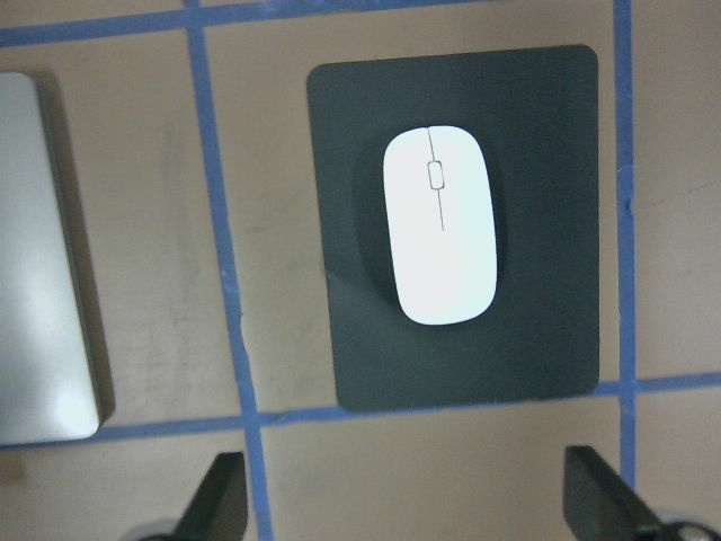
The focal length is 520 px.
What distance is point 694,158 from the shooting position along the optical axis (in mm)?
302

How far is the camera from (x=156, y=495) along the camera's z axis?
33.5cm

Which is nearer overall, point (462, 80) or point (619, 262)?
point (462, 80)

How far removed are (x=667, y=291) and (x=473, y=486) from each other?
17.1cm

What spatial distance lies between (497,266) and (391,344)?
0.08 m

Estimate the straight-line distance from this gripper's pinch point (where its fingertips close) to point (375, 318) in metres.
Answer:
0.16

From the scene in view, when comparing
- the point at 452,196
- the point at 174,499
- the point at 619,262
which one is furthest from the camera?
the point at 174,499

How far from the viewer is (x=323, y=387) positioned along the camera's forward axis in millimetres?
324

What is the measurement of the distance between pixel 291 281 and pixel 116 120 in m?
0.13

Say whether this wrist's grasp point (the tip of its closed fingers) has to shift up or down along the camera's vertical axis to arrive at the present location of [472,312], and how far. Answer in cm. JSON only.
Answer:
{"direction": "up", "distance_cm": 3.3}

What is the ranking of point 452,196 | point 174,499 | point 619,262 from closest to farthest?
point 452,196, point 619,262, point 174,499

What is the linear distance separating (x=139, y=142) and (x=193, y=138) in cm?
3.1

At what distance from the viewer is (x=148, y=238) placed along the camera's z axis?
0.31 metres

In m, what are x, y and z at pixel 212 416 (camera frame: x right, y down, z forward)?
(-0.094, 0.091, 0.326)

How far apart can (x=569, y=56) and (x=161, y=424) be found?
12.76 inches

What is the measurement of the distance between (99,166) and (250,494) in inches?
8.69

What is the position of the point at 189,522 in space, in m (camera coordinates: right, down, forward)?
(-0.037, 0.053, 0.110)

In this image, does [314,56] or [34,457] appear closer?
[314,56]

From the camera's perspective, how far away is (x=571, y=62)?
291mm

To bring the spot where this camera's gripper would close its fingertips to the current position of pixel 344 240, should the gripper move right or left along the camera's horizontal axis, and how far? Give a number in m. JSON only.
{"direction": "left", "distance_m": 0.023}

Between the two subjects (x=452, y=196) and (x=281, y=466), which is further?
(x=281, y=466)

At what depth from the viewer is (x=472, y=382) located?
324 millimetres

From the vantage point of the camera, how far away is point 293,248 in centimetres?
30.9

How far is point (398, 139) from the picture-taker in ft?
0.93

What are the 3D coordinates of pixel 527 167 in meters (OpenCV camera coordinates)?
(0.095, -0.059, 0.302)

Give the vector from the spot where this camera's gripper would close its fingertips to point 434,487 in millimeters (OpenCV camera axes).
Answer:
(34, 82, 177)

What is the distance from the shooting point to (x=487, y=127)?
0.977 ft
